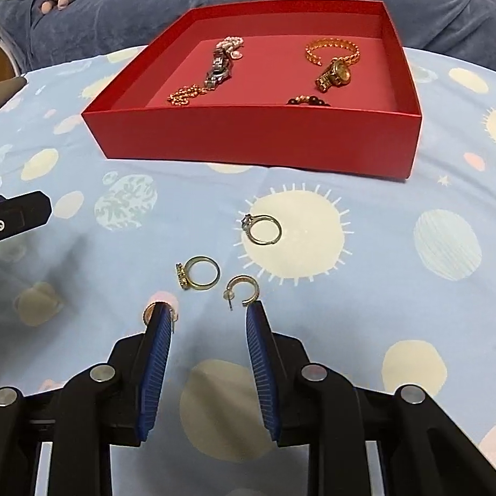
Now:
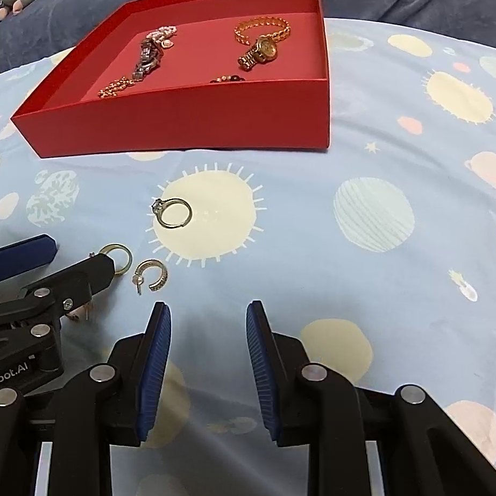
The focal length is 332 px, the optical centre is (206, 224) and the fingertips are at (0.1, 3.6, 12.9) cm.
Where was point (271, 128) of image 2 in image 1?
[360, 155]
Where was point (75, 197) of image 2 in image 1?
[153, 203]
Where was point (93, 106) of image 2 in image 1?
[169, 112]
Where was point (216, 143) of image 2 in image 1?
[299, 163]
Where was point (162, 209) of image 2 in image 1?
[251, 224]
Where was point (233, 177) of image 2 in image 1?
[321, 199]
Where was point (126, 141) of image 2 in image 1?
[203, 150]
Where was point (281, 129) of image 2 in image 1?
[368, 157]
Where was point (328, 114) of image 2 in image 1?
[415, 148]
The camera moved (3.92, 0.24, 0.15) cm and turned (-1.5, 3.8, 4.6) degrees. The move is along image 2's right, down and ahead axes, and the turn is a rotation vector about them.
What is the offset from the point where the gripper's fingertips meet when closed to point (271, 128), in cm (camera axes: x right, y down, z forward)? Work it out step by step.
Match in image 1: (360, 155)
Lens distortion: too large to triangulate
Estimated depth ~ 18.5 cm
Right of the camera ~ 3.8 cm
Down from the camera ~ -5.6 cm
Offset = (right, down, depth) - fingertips = (3.8, -5.6, 18.5) - (0.1, 3.6, 12.9) = (3.7, -9.2, 5.6) cm
Is that point where the fingertips would close? no
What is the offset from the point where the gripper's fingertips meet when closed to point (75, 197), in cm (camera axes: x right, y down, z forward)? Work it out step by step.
Match in image 1: (153, 203)
Lens distortion: too large to triangulate
Estimated depth ~ 22.1 cm
Right of the camera ~ -9.2 cm
Down from the camera ~ -1.9 cm
Offset = (right, down, depth) - fingertips = (-9.2, -1.9, 22.1) - (0.1, 3.6, 12.9) = (-9.3, -5.5, 9.2) cm
Is that point where the fingertips would close? no
